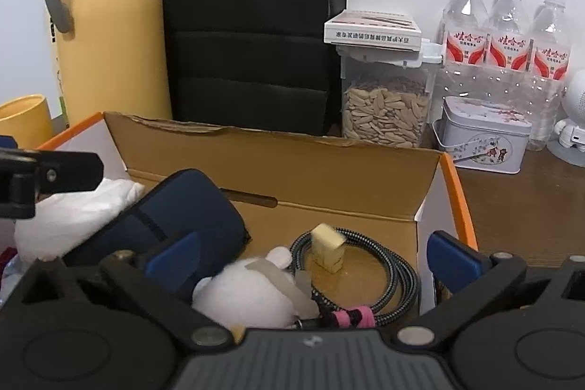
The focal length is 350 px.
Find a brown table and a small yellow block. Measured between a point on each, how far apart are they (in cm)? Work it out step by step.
Brown table: at (550, 211), depth ~ 30.4 cm
Small yellow block: at (328, 246), depth ~ 22.0 cm
Gap across the image ~ 23.8 cm
Depth gap = 30.4 - 22.0 = 8.4 cm
Total distance = sqrt(gap across the image**2 + depth gap**2) = sqrt(23.8**2 + 8.4**2) = 25.2 cm
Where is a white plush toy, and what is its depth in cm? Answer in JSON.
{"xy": [248, 291], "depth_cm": 15.9}
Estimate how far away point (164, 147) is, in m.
0.309
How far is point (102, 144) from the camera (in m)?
0.305
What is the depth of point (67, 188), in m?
0.126
